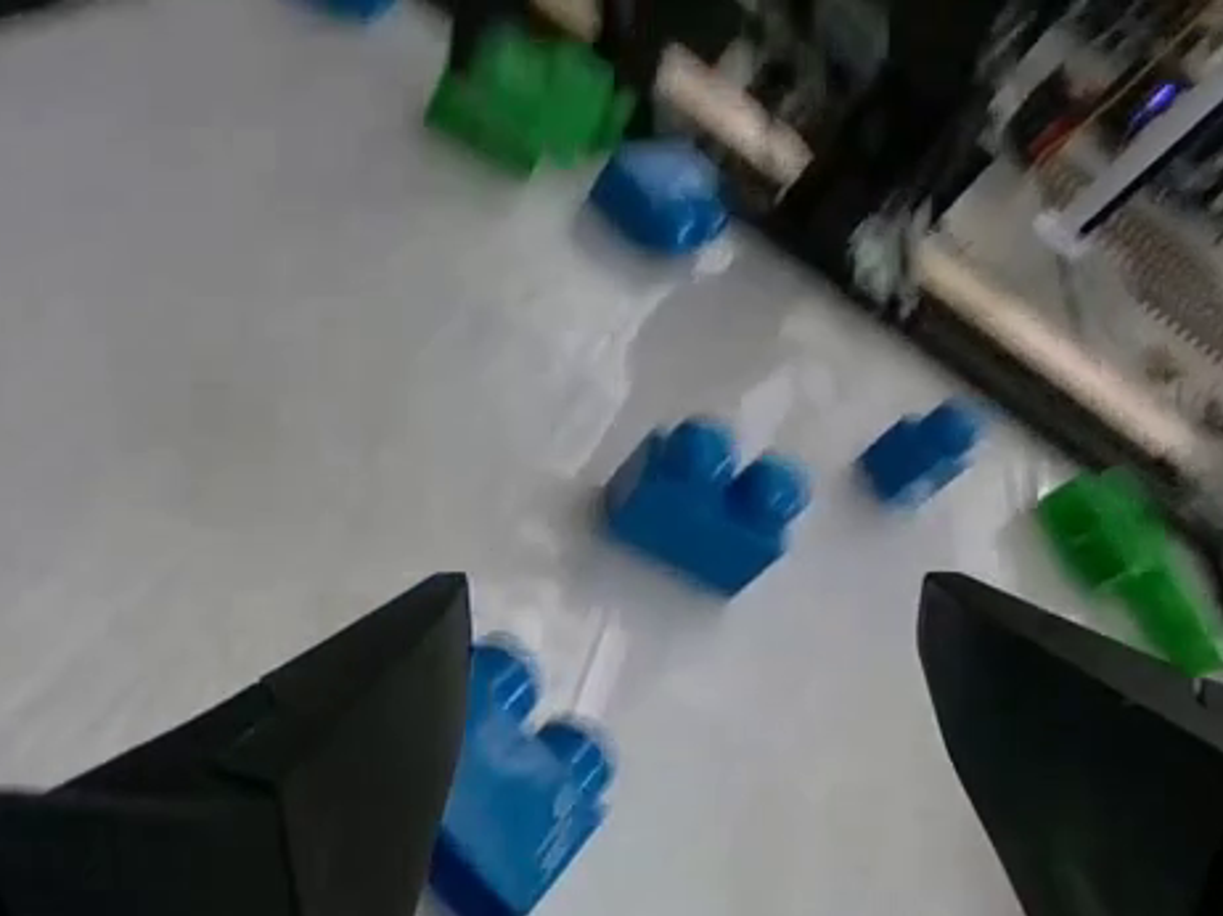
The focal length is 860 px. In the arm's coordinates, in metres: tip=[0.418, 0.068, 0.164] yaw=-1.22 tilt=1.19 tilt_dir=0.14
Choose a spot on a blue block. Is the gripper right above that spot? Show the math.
Blue block: pixel (700, 517)
Going straight down, the gripper lands: below the picture
Gap right in the picture ~ 0.090 m
Gap up in the picture ~ 0.149 m
Picture right, in the arm's axes = (cos(yaw), sin(yaw)) = (cos(-1.22), sin(-1.22)) = (0.344, -0.939)
Picture up, in the arm's axes = (-sin(yaw), cos(yaw)) = (0.939, 0.344)
Move = gap right * picture right + gap up * picture up = 0.090 * (0.344, -0.939) + 0.149 * (0.939, 0.344) = (0.171, -0.033) m
Goal = tip + move = (0.418, 0.068) + (0.171, -0.033) = (0.589, 0.035) m
Length of the move = sqrt(0.171**2 + (-0.033)**2) = 0.174 m
Lined up (within 0.02 m)? 0.174 >= 0.02, so no
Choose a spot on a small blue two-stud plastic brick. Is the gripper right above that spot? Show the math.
Small blue two-stud plastic brick: pixel (917, 459)
Going straight down, the gripper lands: below the picture
Gap right in the picture ~ 0.228 m
Gap up in the picture ~ 0.247 m
Picture right, in the arm's axes = (cos(yaw), sin(yaw)) = (cos(-1.22), sin(-1.22)) = (0.344, -0.939)
Picture up, in the arm's axes = (-sin(yaw), cos(yaw)) = (0.939, 0.344)
Move = gap right * picture right + gap up * picture up = 0.228 * (0.344, -0.939) + 0.247 * (0.939, 0.344) = (0.310, -0.129) m
Goal = tip + move = (0.418, 0.068) + (0.310, -0.129) = (0.728, -0.061) m
Length of the move = sqrt(0.310**2 + (-0.129)**2) = 0.336 m
Lined up (within 0.02 m)? 0.336 >= 0.02, so no
